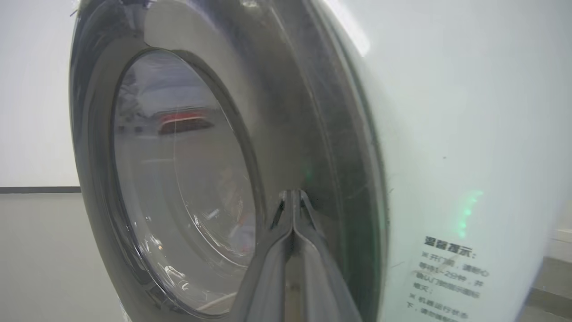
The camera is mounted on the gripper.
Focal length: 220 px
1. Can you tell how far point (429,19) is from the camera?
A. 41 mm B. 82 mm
B.
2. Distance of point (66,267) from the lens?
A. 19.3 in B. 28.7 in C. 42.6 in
B.
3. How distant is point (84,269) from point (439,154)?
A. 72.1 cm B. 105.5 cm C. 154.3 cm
B.
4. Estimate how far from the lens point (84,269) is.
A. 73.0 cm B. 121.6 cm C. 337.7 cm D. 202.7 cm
A.
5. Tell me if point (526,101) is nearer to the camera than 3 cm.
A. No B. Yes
A.
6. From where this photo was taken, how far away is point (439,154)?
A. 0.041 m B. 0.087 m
B.
